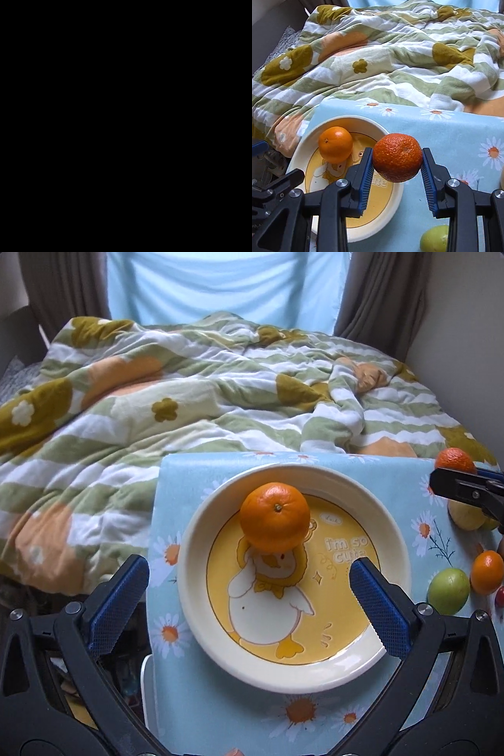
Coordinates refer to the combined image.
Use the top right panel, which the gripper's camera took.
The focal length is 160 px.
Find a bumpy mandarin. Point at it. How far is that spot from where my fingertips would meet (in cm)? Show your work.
Where the fingertips would meet: at (397, 157), depth ≈ 12.9 cm
Bumpy mandarin: at (397, 157), depth ≈ 9.9 cm
Ahead = object depth - fingertip depth = 9.9 - 12.9 = -3.0 cm
Right of the fingertips ≈ 0.0 cm
Down from the fingertips ≈ -0.8 cm
Total distance = √(ahead² + right² + down²) = √((-3.0)² + 0.0² + (-0.8)²) = 3.1 cm
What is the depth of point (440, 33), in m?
0.723
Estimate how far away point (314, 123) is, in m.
0.310
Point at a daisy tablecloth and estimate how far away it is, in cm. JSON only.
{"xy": [460, 133], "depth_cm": 24.0}
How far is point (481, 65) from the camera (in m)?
0.458
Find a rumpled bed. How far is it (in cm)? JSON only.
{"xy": [395, 52], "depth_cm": 61.1}
